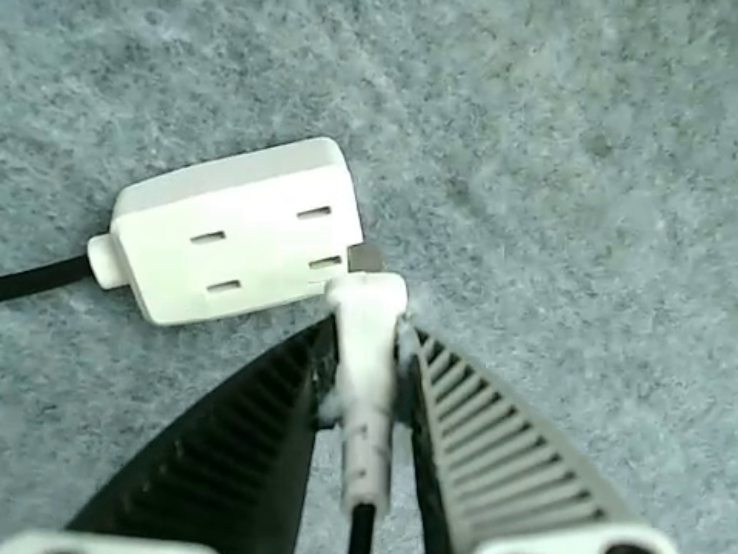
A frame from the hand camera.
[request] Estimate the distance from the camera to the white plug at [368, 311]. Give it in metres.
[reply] 0.132 meters
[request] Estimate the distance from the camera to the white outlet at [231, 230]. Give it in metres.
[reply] 0.141 meters
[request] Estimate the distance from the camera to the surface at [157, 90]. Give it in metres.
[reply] 0.145 meters
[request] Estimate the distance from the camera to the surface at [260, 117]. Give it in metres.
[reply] 0.153 meters
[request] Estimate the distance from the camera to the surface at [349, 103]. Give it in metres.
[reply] 0.157 meters
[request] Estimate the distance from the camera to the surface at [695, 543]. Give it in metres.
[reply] 0.276 meters
